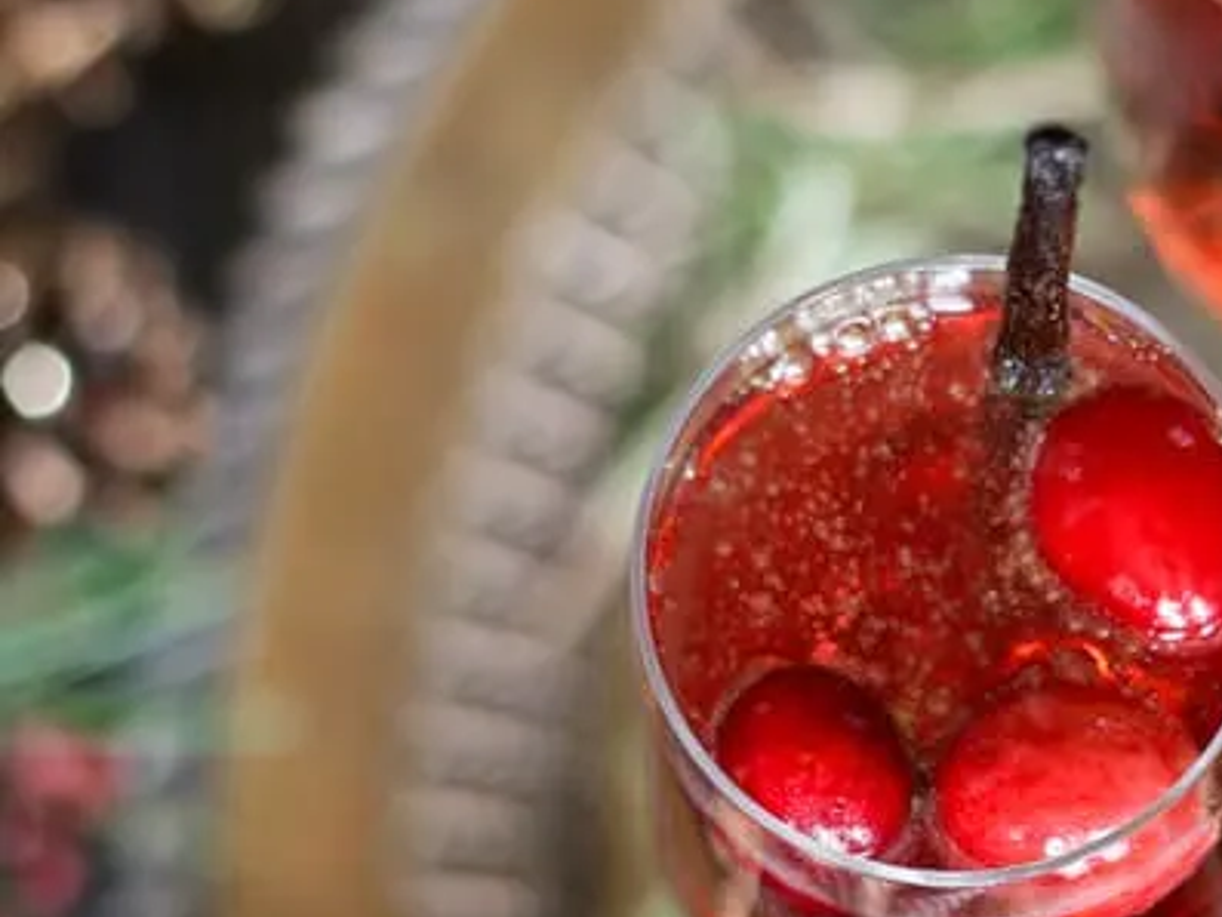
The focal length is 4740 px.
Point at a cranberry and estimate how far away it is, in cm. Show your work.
Position in the image: (1072, 801)
Edges: (952, 743), (1198, 863)
Size in the image = sqrt((1198 - 952)**2 + (863 - 743)**2) = 274 px
Actual size ~ 2.2 cm
Distance = focal length * actual size / size in the image = 4740 * 2.2 / 274 = 38.1 cm
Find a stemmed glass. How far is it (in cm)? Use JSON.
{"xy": [995, 706], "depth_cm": 38.5}
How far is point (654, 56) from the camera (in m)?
0.499
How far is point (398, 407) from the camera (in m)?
0.494
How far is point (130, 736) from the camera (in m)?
0.499
